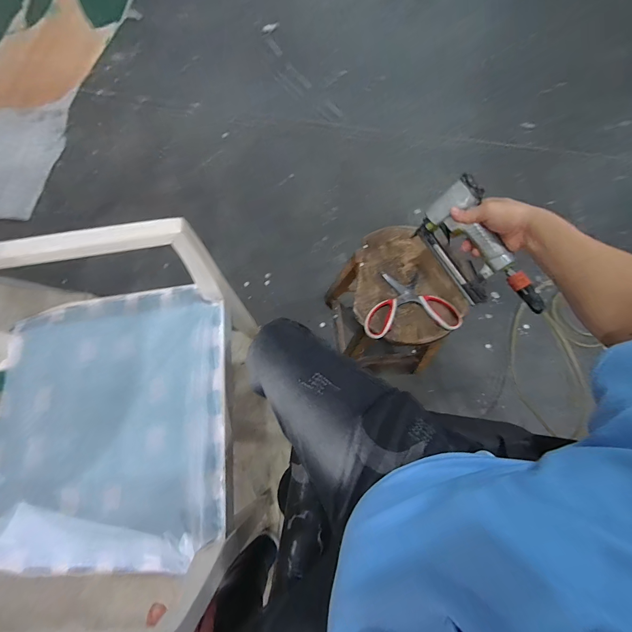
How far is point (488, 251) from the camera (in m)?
0.544
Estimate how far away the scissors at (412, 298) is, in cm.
66.5
